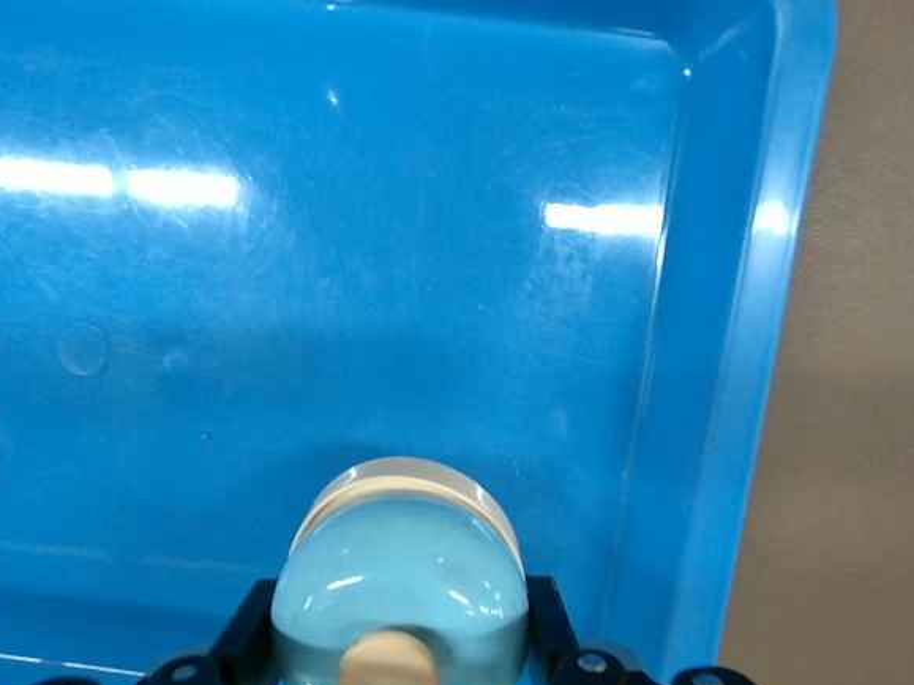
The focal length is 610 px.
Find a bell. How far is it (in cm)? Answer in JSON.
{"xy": [400, 616], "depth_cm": 11.9}
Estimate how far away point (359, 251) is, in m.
0.182
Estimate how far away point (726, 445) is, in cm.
15.7
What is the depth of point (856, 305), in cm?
18.1
